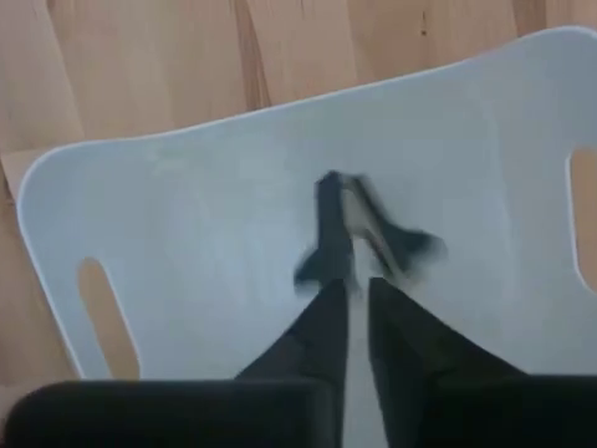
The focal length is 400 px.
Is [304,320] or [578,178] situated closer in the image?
[304,320]

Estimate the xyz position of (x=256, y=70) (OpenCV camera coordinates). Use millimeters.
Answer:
(-20, -75, 197)

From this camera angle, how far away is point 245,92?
0.656ft

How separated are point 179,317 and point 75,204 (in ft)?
0.283

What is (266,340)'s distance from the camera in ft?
0.696

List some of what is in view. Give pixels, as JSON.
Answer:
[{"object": "dark staple remover", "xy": [355, 237]}]

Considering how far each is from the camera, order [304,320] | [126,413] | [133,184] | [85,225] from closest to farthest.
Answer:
[126,413] → [304,320] → [85,225] → [133,184]

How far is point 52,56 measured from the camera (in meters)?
0.200

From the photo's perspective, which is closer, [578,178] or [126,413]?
[126,413]

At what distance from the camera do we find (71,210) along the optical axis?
0.477 feet

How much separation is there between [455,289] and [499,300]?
0.082 feet

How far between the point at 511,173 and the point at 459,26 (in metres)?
0.076

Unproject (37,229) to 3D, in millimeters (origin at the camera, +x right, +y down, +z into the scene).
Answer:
(-84, 2, 133)

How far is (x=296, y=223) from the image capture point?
0.202 meters

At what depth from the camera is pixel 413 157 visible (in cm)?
19.2

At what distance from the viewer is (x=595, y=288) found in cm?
21.7

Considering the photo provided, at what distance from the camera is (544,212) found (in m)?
0.207

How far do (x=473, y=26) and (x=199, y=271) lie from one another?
18.0 cm
